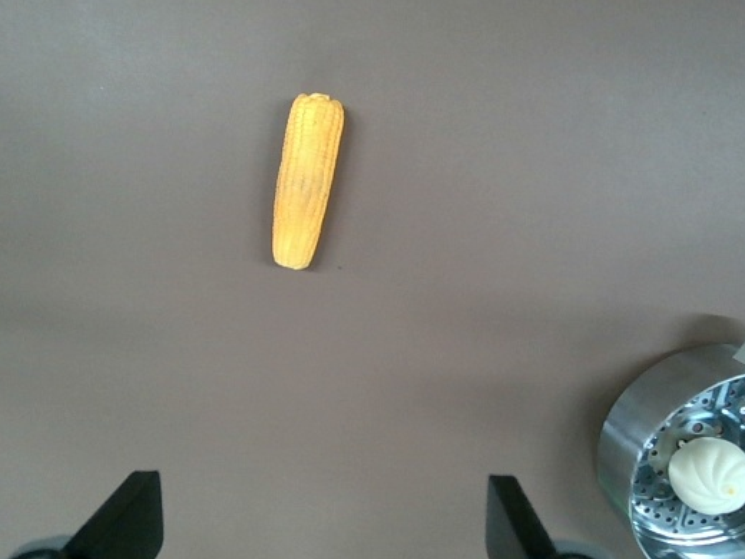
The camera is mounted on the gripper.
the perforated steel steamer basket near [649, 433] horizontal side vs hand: right
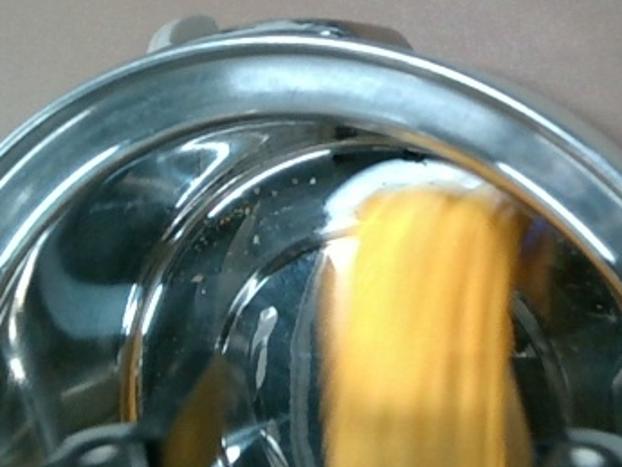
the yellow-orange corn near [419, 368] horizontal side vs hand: right
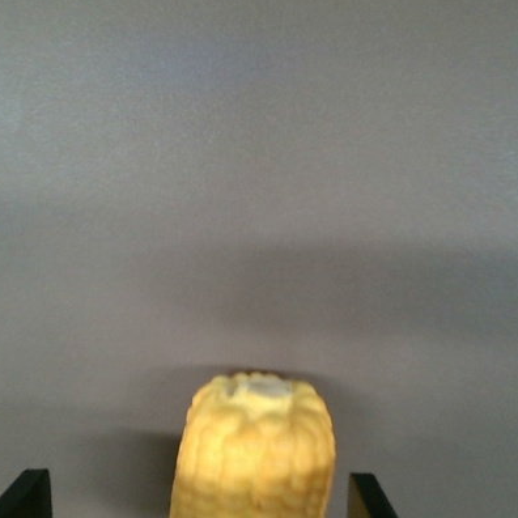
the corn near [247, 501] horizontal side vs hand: right
